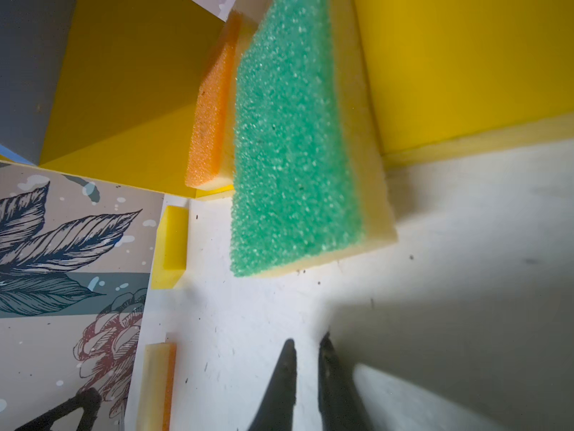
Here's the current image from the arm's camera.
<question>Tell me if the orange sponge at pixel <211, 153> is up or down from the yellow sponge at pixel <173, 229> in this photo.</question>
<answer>up</answer>
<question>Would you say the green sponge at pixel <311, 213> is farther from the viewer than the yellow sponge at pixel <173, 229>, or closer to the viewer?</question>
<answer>closer</answer>
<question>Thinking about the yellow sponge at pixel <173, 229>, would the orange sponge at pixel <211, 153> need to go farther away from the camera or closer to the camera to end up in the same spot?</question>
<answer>farther</answer>
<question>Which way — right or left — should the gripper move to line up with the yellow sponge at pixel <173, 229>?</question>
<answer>left</answer>
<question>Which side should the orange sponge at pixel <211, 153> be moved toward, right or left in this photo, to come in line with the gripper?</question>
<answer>right</answer>
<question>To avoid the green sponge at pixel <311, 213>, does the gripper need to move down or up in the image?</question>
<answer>down</answer>
